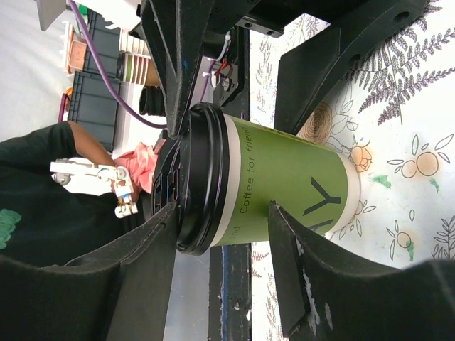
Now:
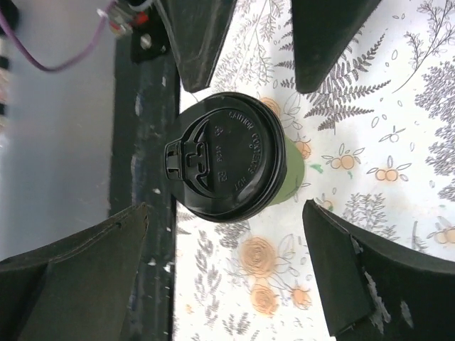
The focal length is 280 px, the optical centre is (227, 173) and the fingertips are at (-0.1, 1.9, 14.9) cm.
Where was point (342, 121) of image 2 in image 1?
[410, 101]
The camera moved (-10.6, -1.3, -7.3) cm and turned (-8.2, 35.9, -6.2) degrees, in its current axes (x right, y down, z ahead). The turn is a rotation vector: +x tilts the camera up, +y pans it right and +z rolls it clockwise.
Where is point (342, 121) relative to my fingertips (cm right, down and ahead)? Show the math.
In image 1: (410, 101)
Lens distortion: small
With the camera's turn undone = (410, 101) rotated by (8.2, -35.9, 6.2) degrees = (224, 81)
Shift in x = 224 - 342 = -118 px
Pixels from centre = 224 - 227 = -3 px
Depth = (focal length * move right - pixels from centre * move ahead) / shift = (280 * (-10.6) - (-3) * (-7.3)) / (-118) = (-2968 - 21.9) / (-118) = -2989.9 / (-118) = 25.3 cm
Right of the camera = (x - centre x) * depth / focal length = (342 - 227) * 25.3 / 280 = 10.4 cm
Down from the camera = (y - centre y) * depth / focal length = (121 - 173) * 25.3 / 280 = -4.7 cm
From the fingertips = (right, down, depth) - fingertips = (10.4, -4.7, 25.3) - (-0.1, 1.9, 14.9) = (10.5, -6.6, 10.4) cm
Between the fingers? no
